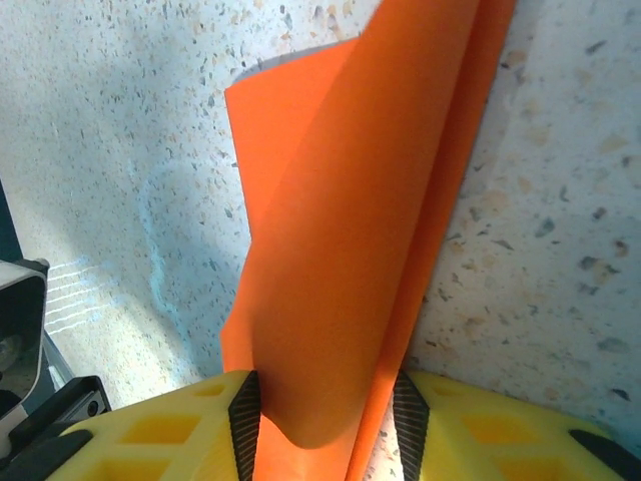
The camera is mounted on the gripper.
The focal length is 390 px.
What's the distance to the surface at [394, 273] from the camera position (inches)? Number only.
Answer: 3.0
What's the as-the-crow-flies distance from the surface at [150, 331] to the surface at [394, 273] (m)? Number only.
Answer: 0.187
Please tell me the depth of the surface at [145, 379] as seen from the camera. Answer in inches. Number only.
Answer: 10.0
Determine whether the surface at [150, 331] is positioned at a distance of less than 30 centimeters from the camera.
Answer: Yes.
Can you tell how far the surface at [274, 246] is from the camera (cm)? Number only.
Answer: 9.1
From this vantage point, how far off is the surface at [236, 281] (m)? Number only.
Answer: 0.137
